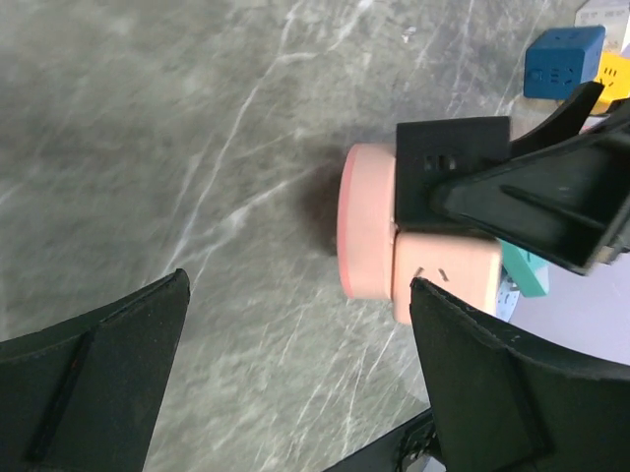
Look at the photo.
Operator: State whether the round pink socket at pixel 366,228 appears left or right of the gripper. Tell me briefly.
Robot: Right for the round pink socket at pixel 366,228.
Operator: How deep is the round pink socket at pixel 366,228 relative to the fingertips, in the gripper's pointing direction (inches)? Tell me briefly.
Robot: Something like 2.3 inches.
